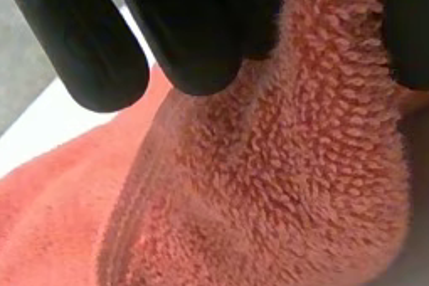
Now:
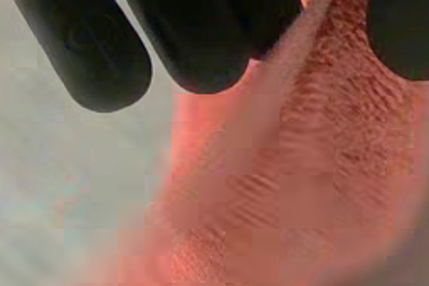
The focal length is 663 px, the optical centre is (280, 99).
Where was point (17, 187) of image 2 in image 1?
out of view
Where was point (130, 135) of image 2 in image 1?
out of view
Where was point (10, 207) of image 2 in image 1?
out of view
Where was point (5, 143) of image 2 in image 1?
out of view
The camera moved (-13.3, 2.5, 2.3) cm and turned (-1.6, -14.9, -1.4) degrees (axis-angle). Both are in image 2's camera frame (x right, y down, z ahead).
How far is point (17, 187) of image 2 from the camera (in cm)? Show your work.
Match in image 1: out of view, so can't triangulate
Depth ≈ 61.9 cm
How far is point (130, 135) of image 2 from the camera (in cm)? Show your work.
Match in image 1: out of view, so can't triangulate
Depth ≈ 64.1 cm
